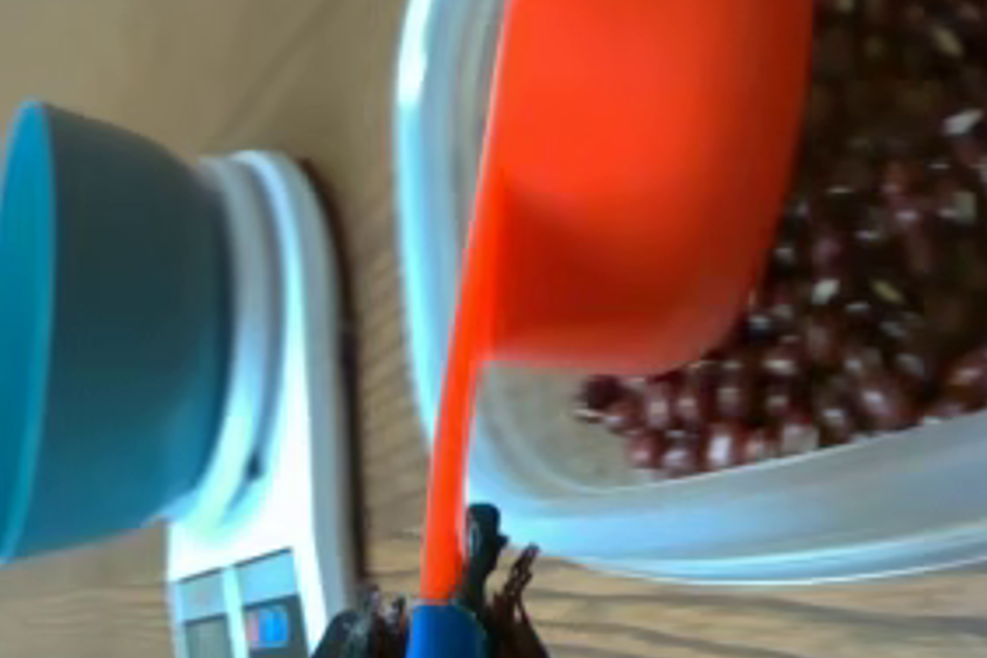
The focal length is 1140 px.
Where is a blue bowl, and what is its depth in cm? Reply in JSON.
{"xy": [106, 250], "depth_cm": 35.6}
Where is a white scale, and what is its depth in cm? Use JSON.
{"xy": [260, 575], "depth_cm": 39.5}
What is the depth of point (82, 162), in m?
0.367
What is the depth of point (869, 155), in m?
0.155
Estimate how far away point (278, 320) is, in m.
0.390
